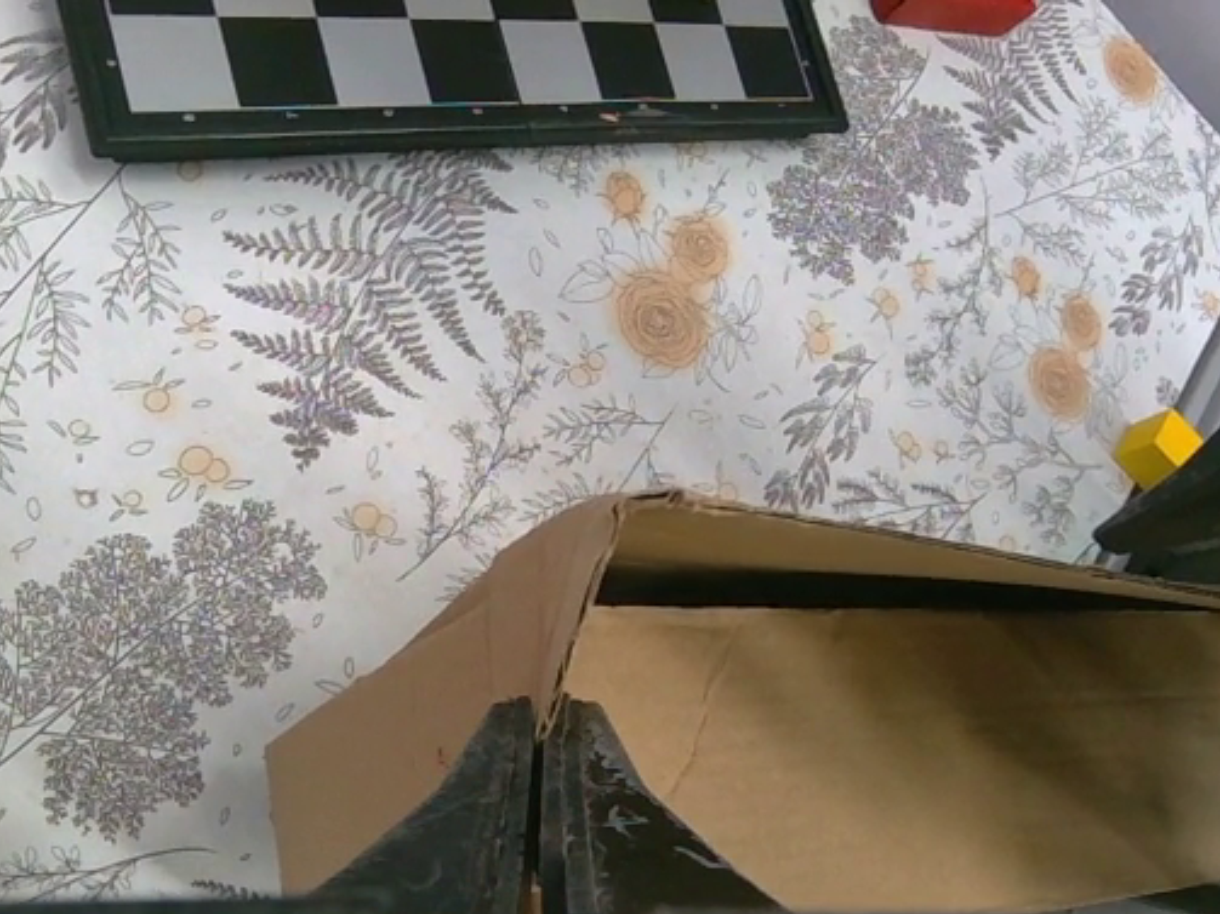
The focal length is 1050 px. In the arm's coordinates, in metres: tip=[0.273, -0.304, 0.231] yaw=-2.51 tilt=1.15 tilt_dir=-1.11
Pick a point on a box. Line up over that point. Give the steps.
Box: at (959, 728)
Going straight down, the gripper lands at: (315, 798)
Offset right in the picture ≈ 0.085 m
Offset up in the picture ≈ 0.005 m
Picture right, in the arm's axes = (cos(yaw), sin(yaw)) = (cos(-2.51), sin(-2.51)) = (-0.807, -0.590)
Picture up, in the arm's axes = (-sin(yaw), cos(yaw)) = (0.590, -0.807)
Move = offset right × picture right + offset up × picture up = 0.085 × (-0.807, -0.590) + 0.005 × (0.590, -0.807) = (-0.066, -0.054) m
Goal = tip + move = (0.273, -0.304) + (-0.066, -0.054) = (0.207, -0.358) m
Length of the move = √((-0.066)² + (-0.054)²) = 0.085 m
Lined up before the move (within 0.02 m)? 0.085 ≥ 0.02, so no
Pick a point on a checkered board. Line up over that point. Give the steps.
Checkered board: at (217, 78)
Going straight down, the gripper lands at: (315, 798)
Offset right in the picture ≈ -0.055 m
Offset up in the picture ≈ 0.242 m
Picture right, in the arm's axes = (cos(yaw), sin(yaw)) = (cos(-2.51), sin(-2.51)) = (-0.807, -0.590)
Picture up, in the arm's axes = (-sin(yaw), cos(yaw)) = (0.590, -0.807)
Move = offset right × picture right + offset up × picture up = -0.055 × (-0.807, -0.590) + 0.242 × (0.590, -0.807) = (0.187, -0.163) m
Goal = tip + move = (0.273, -0.304) + (0.187, -0.163) = (0.460, -0.467) m
Length of the move = √(0.187² + (-0.163)²) = 0.248 m
Lined up before the move (within 0.02 m)? 0.248 ≥ 0.02, so no
